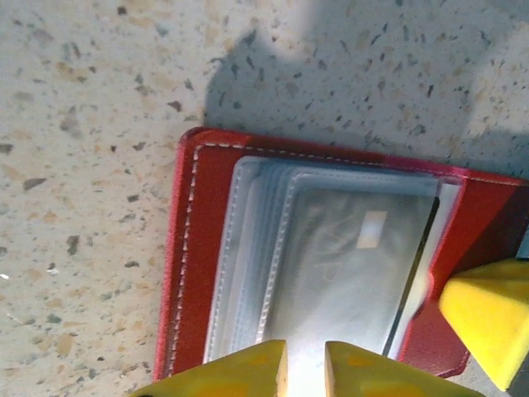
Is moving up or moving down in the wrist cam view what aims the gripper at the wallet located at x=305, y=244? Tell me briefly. Move the hand up.
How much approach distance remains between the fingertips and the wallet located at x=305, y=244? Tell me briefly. Estimated 1.1 cm.
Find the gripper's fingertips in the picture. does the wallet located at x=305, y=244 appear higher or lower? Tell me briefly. The wallet located at x=305, y=244 is higher in the picture.
